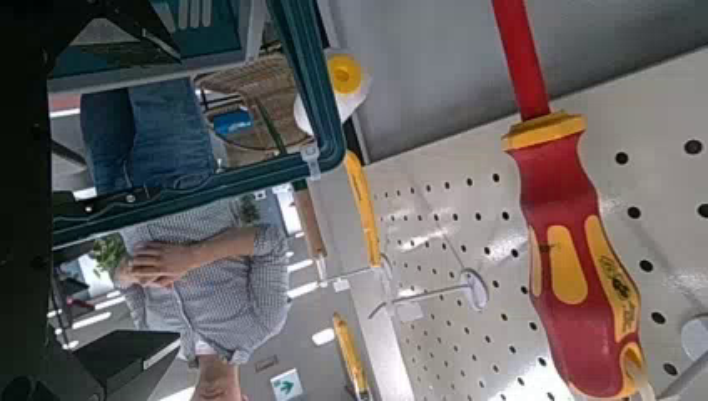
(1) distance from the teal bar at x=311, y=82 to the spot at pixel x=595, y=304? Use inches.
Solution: About 5.5 inches, straight-line.
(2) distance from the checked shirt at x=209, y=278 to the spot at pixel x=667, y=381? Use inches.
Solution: About 34.7 inches, straight-line.
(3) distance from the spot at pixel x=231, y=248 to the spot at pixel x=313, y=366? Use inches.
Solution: About 111.7 inches, straight-line.
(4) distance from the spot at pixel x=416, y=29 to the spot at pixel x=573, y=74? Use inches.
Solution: About 6.6 inches, straight-line.
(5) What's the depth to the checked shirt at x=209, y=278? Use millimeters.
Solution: Depth: 893 millimeters.
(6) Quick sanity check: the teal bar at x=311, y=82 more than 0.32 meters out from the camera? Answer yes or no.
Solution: no
